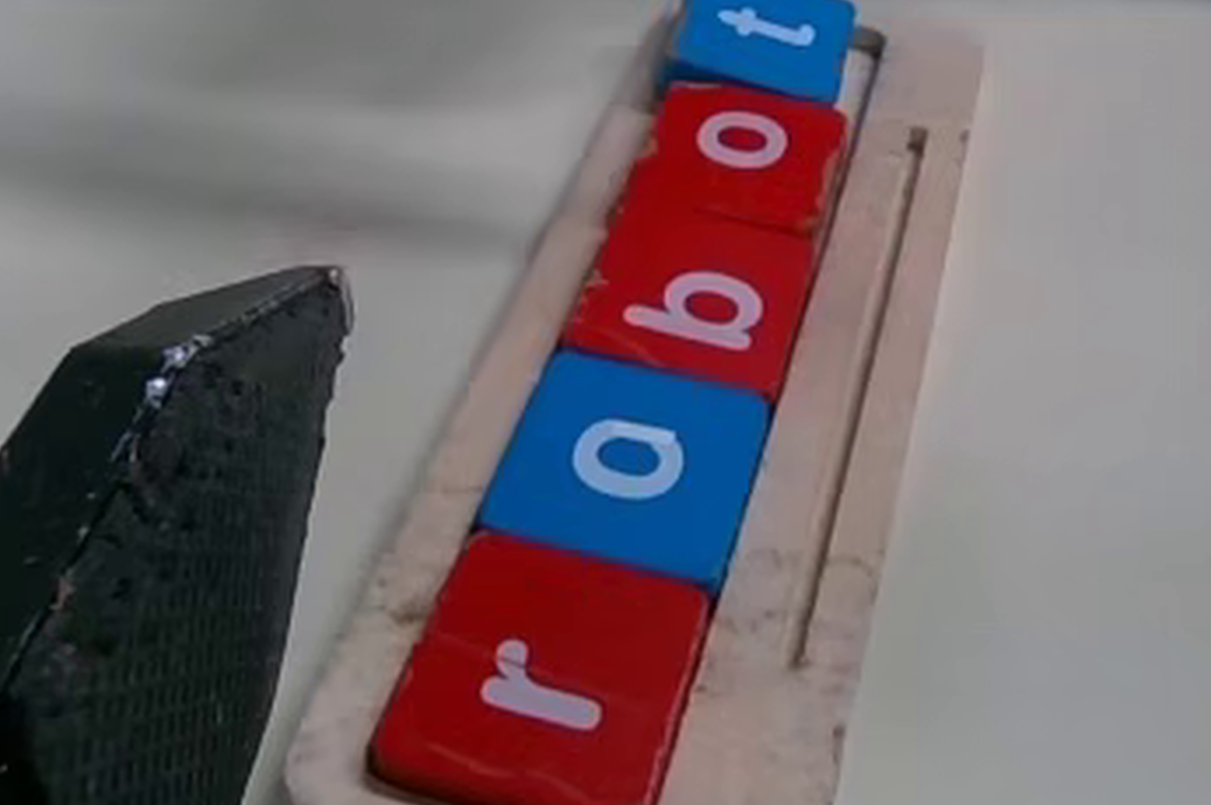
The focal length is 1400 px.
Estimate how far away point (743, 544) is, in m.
0.18
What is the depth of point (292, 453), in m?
0.09
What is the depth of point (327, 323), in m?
0.10
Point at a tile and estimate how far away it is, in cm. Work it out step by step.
Pixel: (533, 712)
Edge pixels: (414, 652), (677, 725)
Apparent span = √((677 − 414)² + (725 − 652)²) = 273 px
True span ≈ 3.2 cm
Distance from the camera = focal length × true span ÷ apparent span = 1400 × 3.2 ÷ 273 = 16.4 cm
